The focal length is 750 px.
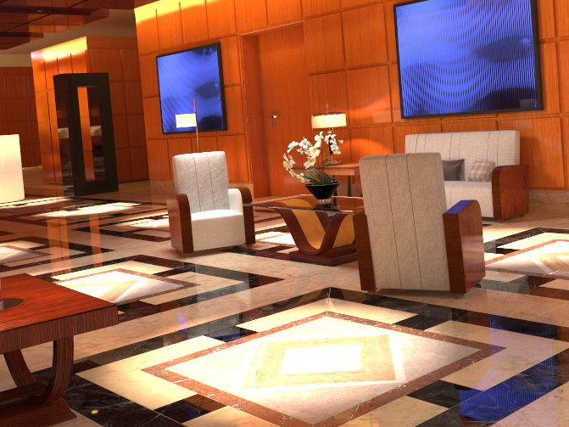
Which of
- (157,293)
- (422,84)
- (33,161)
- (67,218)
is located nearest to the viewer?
(157,293)

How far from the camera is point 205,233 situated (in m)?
7.32

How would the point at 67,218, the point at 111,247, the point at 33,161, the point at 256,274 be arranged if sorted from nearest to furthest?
the point at 256,274 → the point at 111,247 → the point at 67,218 → the point at 33,161

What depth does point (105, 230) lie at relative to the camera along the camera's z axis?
979 centimetres

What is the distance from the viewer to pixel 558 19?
7649 millimetres

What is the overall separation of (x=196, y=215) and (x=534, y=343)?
4184 millimetres

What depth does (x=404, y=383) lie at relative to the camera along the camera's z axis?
3.50 m

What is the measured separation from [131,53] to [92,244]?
10.5m

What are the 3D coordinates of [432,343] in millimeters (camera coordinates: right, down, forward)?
(787, 688, 4043)

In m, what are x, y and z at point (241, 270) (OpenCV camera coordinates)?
(-0.36, 0.48, 6.45)

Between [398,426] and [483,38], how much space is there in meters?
6.25

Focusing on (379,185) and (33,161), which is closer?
(379,185)

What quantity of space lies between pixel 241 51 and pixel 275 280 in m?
6.80

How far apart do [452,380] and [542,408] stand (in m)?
0.49

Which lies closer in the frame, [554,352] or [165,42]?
[554,352]

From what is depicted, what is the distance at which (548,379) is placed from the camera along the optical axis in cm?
339

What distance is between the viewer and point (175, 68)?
13310 millimetres

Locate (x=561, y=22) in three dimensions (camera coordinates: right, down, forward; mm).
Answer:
(2903, -1992, 7624)

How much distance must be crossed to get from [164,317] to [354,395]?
78.8 inches

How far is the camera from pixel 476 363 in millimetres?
3670

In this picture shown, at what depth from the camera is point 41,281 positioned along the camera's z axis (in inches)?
151

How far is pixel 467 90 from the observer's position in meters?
8.61
